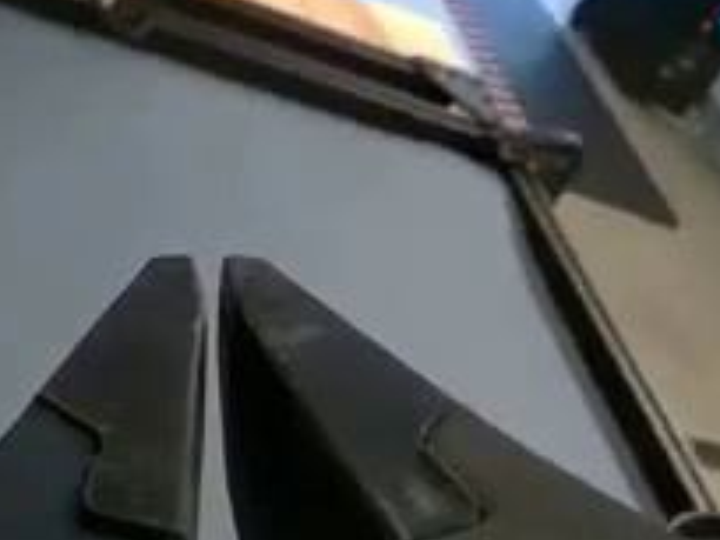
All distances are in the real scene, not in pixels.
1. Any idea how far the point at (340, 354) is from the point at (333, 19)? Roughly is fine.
~74 cm
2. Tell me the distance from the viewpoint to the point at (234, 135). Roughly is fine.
~64 cm
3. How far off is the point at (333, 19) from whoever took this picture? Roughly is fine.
~80 cm
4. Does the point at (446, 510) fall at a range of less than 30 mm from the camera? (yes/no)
no
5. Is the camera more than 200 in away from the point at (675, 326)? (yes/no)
no
